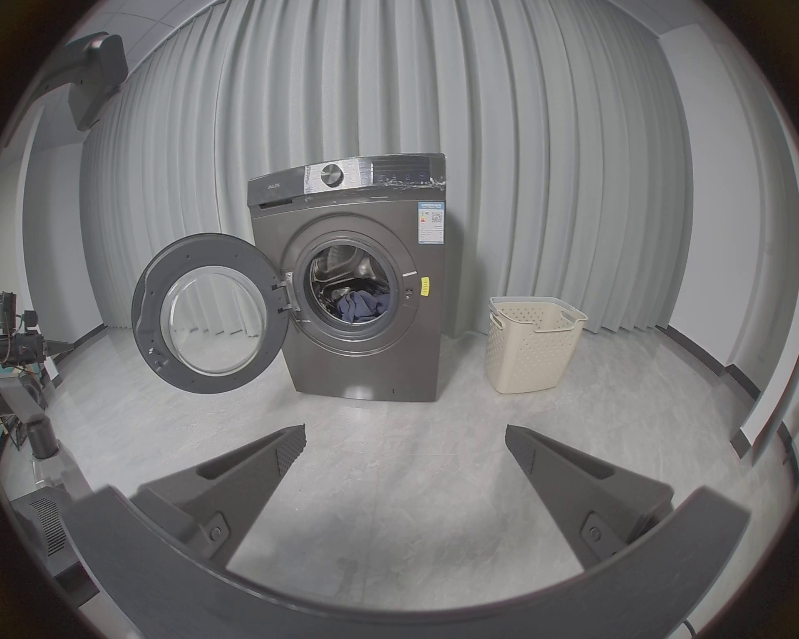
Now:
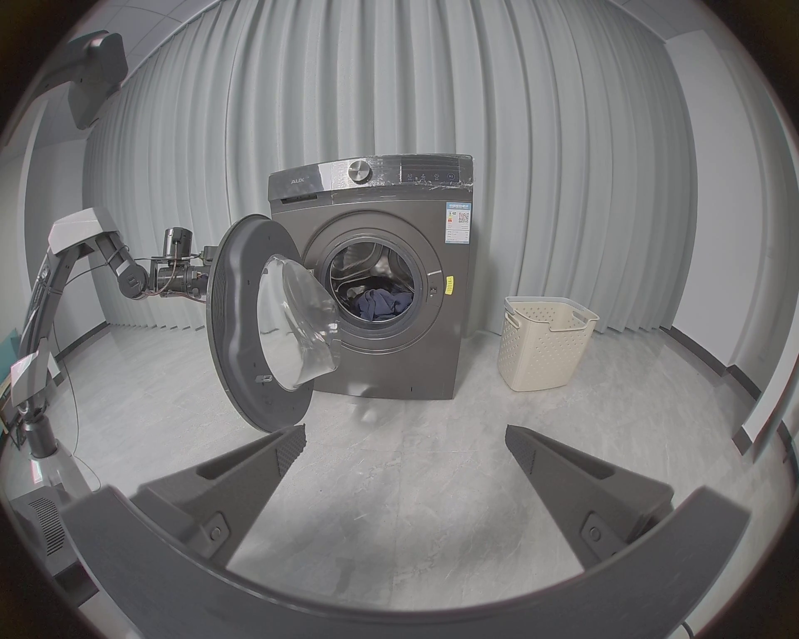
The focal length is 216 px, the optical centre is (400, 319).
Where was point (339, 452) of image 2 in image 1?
[319, 453]
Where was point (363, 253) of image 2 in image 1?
[346, 254]
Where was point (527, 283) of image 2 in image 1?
[515, 283]
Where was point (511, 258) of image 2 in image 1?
[498, 258]
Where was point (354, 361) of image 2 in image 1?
[336, 363]
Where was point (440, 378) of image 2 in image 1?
[421, 380]
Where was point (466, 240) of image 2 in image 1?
[440, 240]
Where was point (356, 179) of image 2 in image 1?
[328, 182]
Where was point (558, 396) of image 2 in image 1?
[546, 398]
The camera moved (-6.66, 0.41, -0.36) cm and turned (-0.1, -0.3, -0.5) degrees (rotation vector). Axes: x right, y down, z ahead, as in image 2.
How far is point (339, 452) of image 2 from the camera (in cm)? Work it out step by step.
In image 1: (319, 453)
Lens distortion: too large to triangulate
Depth ≈ 62.8 cm
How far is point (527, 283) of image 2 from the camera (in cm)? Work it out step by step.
In image 1: (515, 283)
Lens distortion: too large to triangulate
Depth ≈ 113.6 cm
